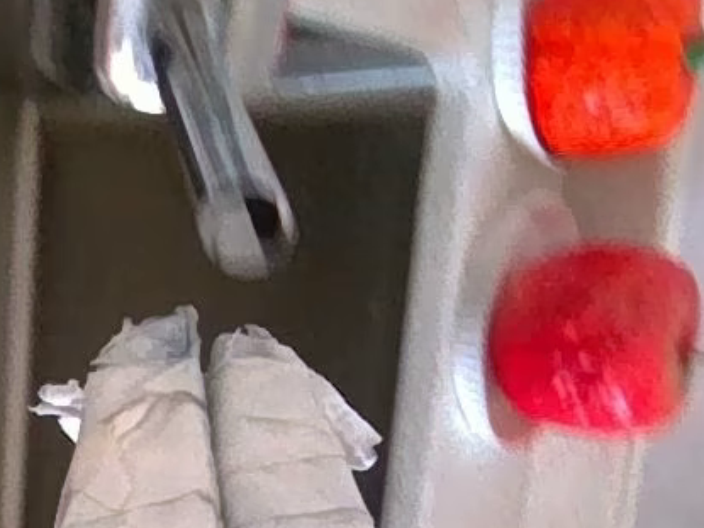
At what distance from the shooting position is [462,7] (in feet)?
1.415

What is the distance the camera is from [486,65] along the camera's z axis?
45.1 centimetres

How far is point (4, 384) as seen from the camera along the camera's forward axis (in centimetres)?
48.4

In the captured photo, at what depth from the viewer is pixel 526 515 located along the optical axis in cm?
51.7

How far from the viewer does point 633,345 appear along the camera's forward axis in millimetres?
448

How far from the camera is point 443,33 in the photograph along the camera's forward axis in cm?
42.4

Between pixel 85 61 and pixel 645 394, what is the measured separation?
12.59 inches

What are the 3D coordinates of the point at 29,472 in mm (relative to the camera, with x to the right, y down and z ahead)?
(-150, 96, 491)

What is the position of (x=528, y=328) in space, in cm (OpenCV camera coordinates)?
(6.5, 2.6, 45.5)

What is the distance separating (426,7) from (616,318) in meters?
0.139

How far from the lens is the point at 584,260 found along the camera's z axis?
0.469m

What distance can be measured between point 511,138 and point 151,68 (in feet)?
1.008

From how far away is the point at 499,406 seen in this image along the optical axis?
46.7 cm

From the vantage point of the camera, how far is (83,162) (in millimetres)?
487

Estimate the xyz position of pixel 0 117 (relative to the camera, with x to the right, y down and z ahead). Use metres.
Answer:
(-0.160, -0.068, 0.489)

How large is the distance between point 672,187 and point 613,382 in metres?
0.106
